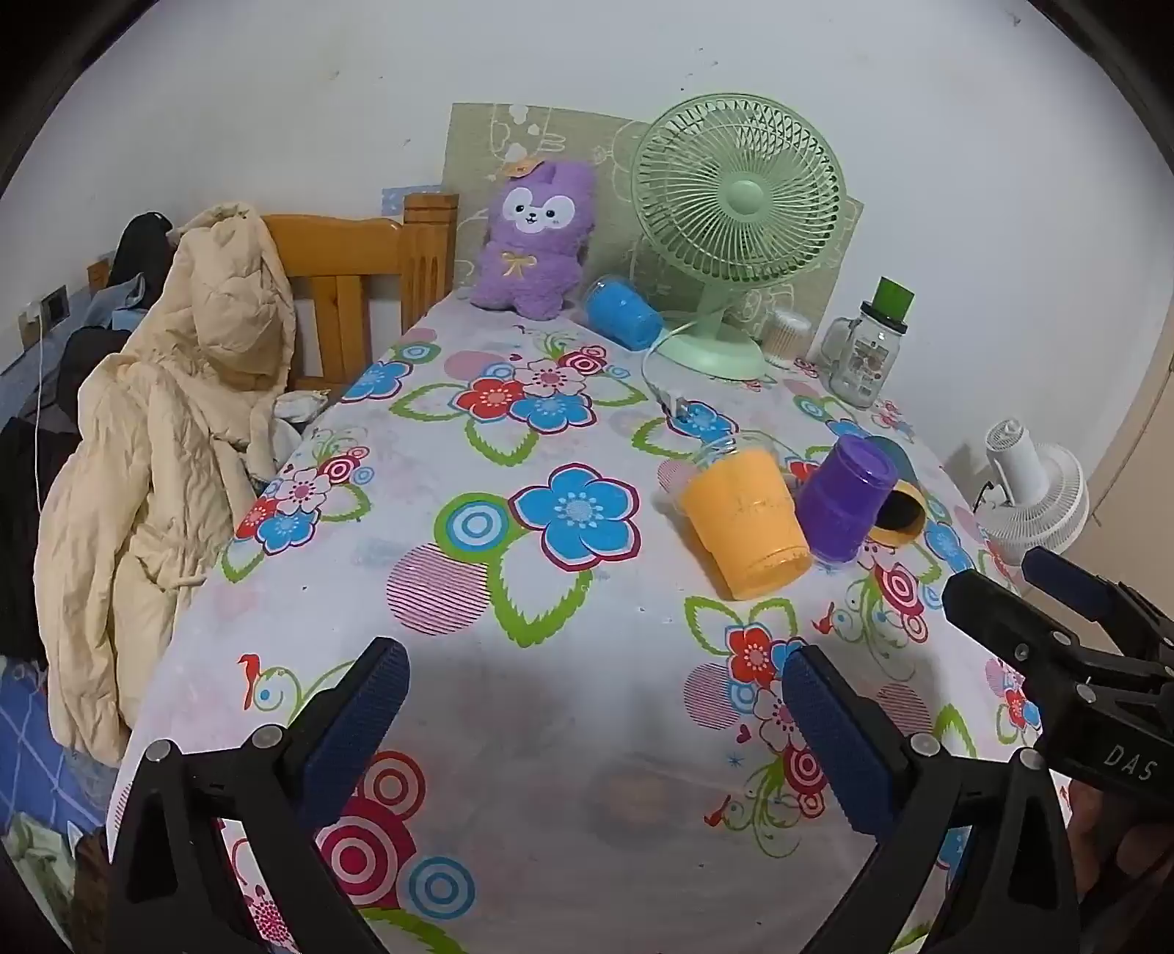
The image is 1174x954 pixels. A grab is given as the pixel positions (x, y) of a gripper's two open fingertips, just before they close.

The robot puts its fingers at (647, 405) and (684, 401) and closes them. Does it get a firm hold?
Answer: Yes

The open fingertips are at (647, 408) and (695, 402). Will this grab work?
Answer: Yes

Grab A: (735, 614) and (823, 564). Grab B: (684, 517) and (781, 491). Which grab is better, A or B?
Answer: B

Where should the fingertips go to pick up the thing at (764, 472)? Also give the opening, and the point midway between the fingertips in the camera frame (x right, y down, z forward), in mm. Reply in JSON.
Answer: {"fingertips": [[701, 567], [812, 544]], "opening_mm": 89, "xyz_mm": [99, 24, 249]}

